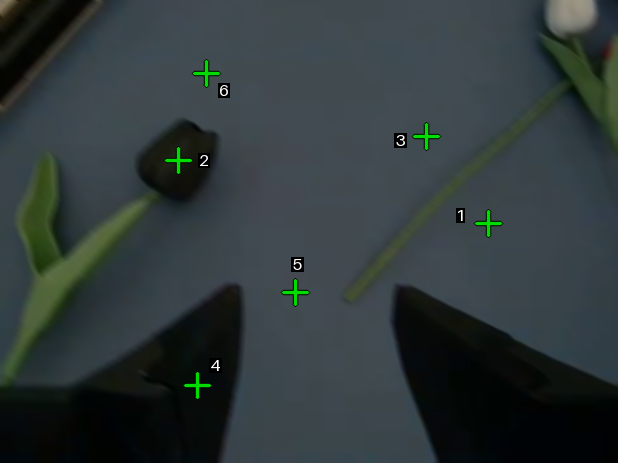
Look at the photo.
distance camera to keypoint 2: 21.8 cm
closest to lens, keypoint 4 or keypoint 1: keypoint 4
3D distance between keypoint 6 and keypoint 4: 23.9 cm
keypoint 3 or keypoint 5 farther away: keypoint 3
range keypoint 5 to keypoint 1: 14.4 cm
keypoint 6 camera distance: 26.5 cm
